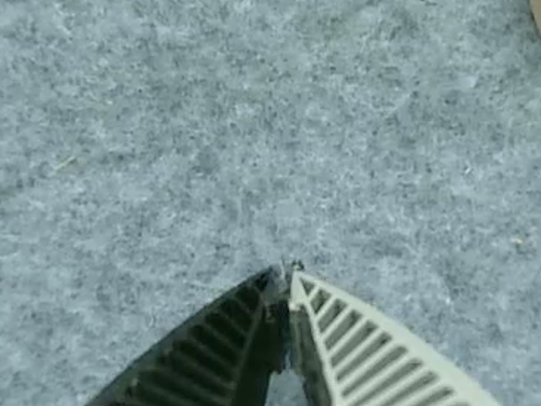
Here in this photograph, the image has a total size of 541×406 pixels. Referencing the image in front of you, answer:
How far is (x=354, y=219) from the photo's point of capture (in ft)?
0.43

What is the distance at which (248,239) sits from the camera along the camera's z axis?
0.445 feet

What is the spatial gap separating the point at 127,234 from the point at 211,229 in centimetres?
1.8

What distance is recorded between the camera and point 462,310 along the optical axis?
0.13 m

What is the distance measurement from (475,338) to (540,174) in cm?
3.4

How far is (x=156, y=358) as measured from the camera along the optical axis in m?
0.10

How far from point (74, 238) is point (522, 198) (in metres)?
0.09

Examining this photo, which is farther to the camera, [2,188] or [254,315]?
[2,188]

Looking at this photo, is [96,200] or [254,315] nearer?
[254,315]

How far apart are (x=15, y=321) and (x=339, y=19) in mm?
91

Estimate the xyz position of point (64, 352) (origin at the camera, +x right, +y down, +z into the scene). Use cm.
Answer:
(-4.2, 3.0, 14.2)

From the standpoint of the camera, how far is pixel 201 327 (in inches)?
4.33

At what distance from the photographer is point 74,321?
0.14 meters

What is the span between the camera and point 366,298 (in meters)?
0.13

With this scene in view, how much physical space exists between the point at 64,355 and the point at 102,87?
5.6cm

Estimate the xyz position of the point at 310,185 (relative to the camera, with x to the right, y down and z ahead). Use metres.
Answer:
(0.008, -0.004, 0.134)

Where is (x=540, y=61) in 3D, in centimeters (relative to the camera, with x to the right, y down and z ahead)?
(5.3, -2.8, 12.7)

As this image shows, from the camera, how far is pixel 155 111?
140mm

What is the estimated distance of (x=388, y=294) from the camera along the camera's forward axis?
131 mm

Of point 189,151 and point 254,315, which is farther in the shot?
point 189,151

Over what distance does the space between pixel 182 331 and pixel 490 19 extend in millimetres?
83
